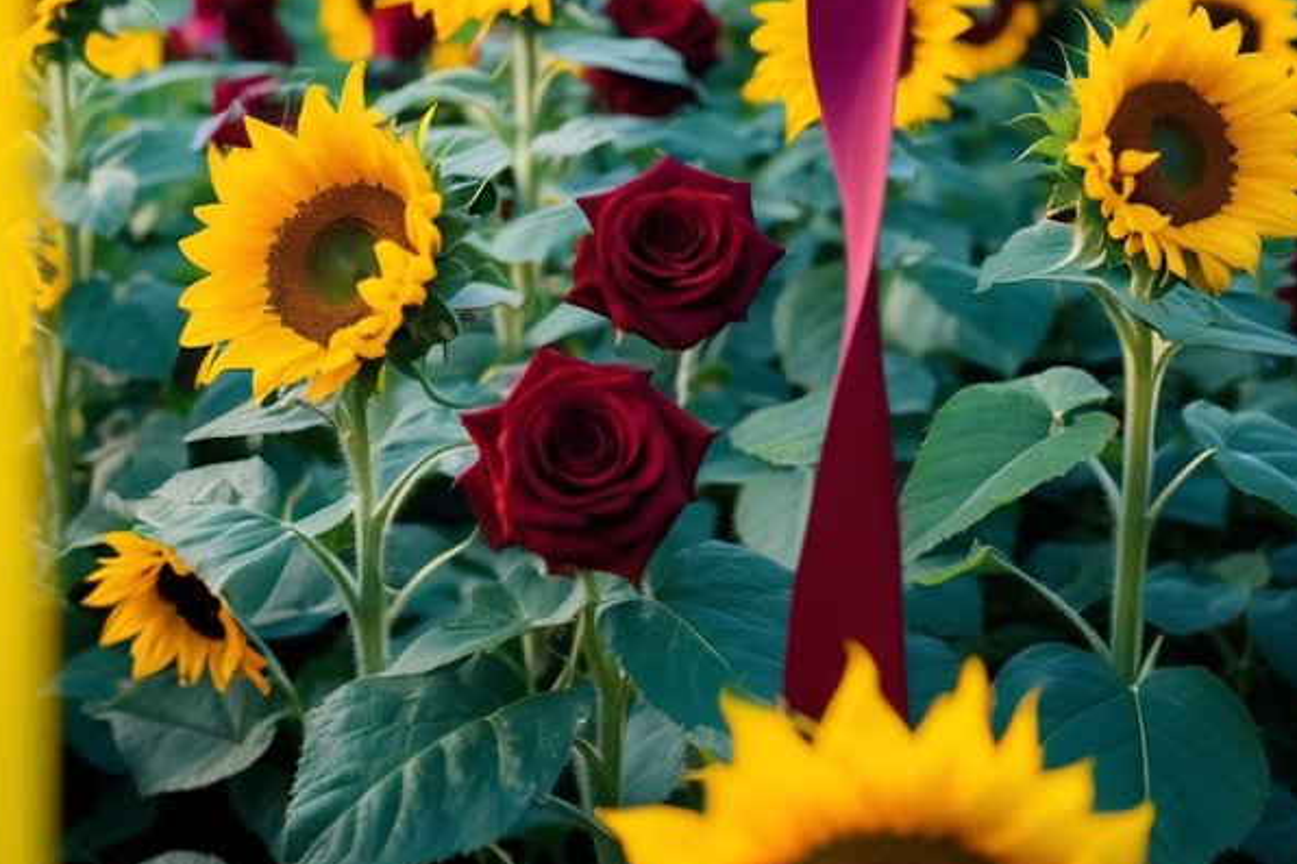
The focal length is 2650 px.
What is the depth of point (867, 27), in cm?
99.3
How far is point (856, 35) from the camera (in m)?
0.995
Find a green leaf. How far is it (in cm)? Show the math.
Location: (423, 767)
Edges: (281, 836), (590, 695)
Size in the image = √((590 − 281)² + (836 − 695)²) = 340 px
Real size ≈ 14.2 cm
Depth = focal length × real size ÷ size in the image = 2650 × 14.2 ÷ 340 = 110.7 cm
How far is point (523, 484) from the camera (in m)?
1.075
